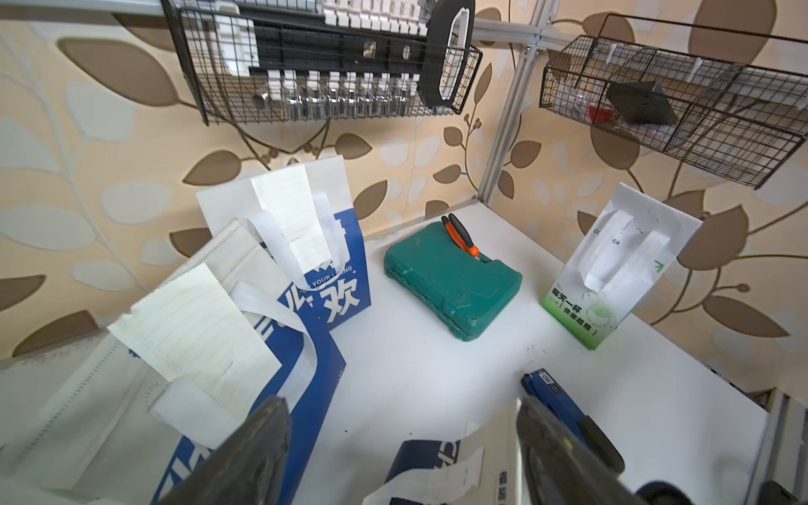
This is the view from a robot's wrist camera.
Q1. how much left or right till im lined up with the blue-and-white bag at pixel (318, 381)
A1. Left: 10.4 centimeters

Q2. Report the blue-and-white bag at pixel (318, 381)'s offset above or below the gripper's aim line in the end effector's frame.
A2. Down: 20.2 centimeters

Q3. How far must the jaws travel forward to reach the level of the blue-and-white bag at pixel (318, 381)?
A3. 18.0 centimeters

